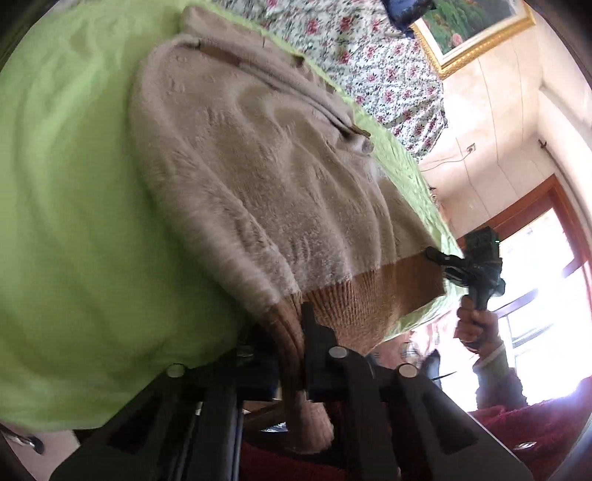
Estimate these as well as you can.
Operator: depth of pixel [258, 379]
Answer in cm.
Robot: about 6.9 centimetres
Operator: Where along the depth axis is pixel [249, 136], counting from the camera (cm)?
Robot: about 16.0 centimetres
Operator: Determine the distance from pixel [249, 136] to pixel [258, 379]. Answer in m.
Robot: about 0.162 metres
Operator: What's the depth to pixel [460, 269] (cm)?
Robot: about 30.7 centimetres
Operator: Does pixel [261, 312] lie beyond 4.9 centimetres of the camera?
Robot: yes
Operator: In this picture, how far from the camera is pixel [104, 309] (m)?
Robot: about 0.067 metres
